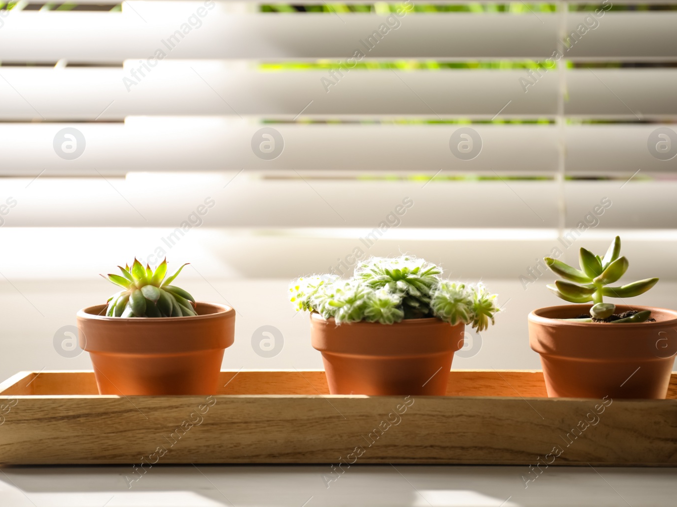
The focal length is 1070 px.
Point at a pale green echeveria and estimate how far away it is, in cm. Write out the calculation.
Position in the image: (598, 281)
Endpoints: (546, 264), (646, 291)
Span in pixels = √((646 - 546)² + (291 - 264)²) = 104 px
True span ≈ 6.0 cm
Depth = focal length × true span / span in pixels = 1070 × 6.0 / 104 = 61.7 cm
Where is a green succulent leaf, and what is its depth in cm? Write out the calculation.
Position in the image: (630, 289)
Endpoints: (604, 294), (658, 281)
Span in pixels = √((658 - 604)² + (294 - 281)²) = 56 px
True span ≈ 3.2 cm
Depth = focal length × true span / span in pixels = 1070 × 3.2 / 56 = 61.1 cm
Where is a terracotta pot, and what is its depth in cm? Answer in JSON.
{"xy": [606, 352], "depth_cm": 60.1}
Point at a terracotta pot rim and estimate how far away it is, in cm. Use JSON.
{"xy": [592, 326], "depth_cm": 60.0}
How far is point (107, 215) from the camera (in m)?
0.732
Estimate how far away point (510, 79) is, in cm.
72.5
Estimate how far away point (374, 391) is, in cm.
61.5
